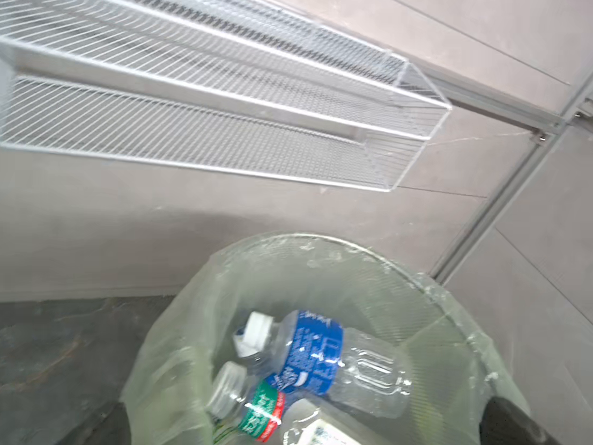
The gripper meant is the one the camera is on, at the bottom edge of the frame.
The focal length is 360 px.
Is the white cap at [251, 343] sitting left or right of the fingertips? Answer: left
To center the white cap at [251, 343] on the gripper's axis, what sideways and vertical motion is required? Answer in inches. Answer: left: 2 inches, then down: 7 inches
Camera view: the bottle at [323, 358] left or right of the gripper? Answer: right
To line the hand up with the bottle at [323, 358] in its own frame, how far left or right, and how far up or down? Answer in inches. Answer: right: 1 inch, then down: 6 inches
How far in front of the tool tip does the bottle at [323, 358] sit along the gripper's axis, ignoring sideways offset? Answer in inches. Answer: 7 inches
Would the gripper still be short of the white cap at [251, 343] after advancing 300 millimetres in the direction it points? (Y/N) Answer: N
